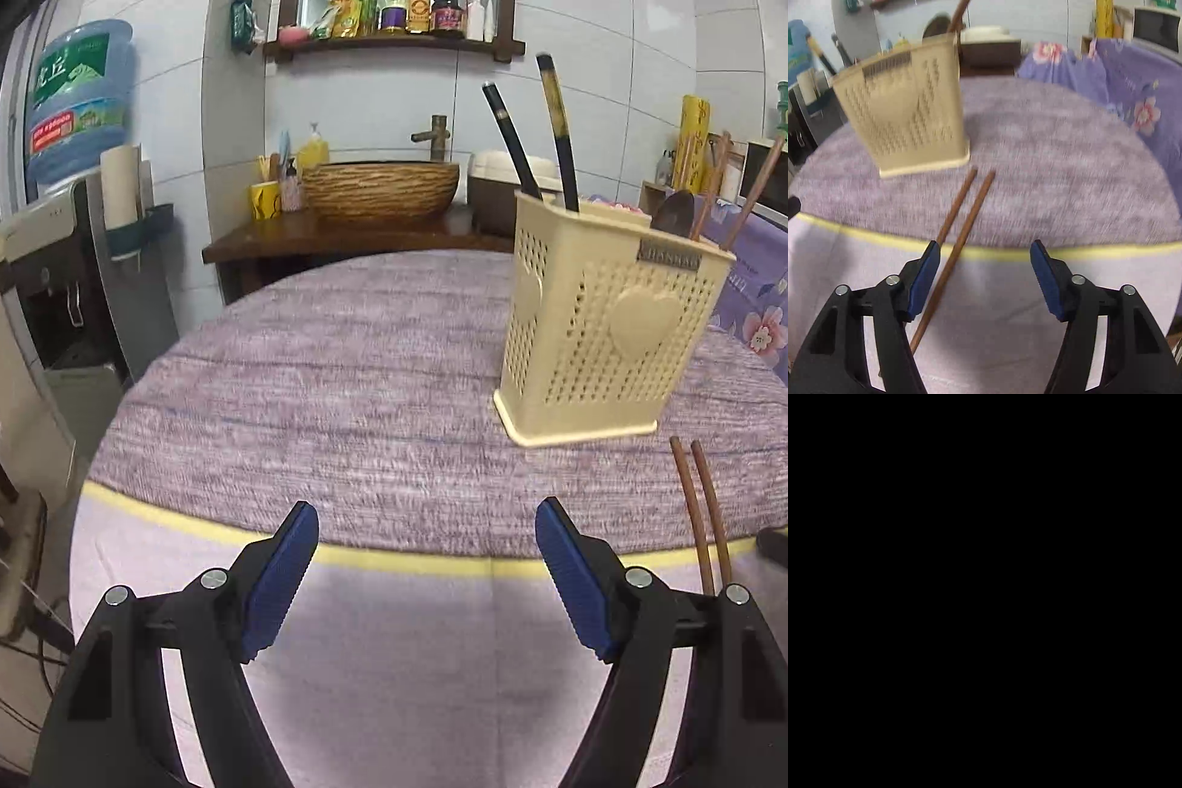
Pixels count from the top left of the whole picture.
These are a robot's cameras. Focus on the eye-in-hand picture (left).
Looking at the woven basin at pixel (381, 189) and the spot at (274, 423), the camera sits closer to the spot at (274, 423).
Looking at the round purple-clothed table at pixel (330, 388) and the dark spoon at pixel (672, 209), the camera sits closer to the dark spoon.
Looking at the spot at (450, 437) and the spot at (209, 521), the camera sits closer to the spot at (209, 521).
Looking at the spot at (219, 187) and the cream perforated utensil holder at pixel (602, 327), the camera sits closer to the cream perforated utensil holder at pixel (602, 327).
